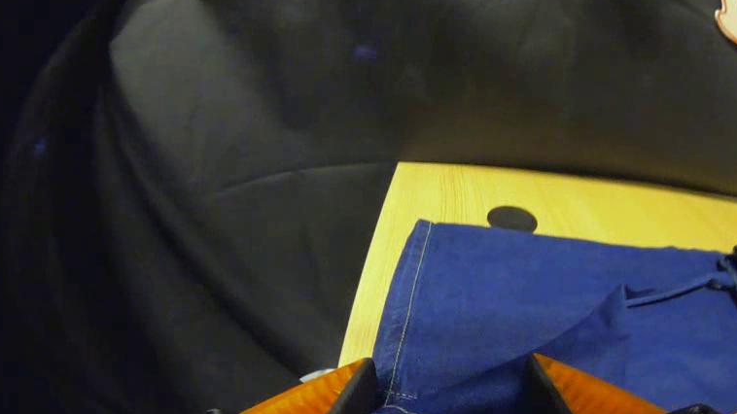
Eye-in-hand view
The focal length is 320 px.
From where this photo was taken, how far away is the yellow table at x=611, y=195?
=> 358 mm.
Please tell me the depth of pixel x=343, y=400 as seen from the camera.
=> 104 mm.
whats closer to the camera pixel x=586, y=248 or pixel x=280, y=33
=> Pixel x=586, y=248.
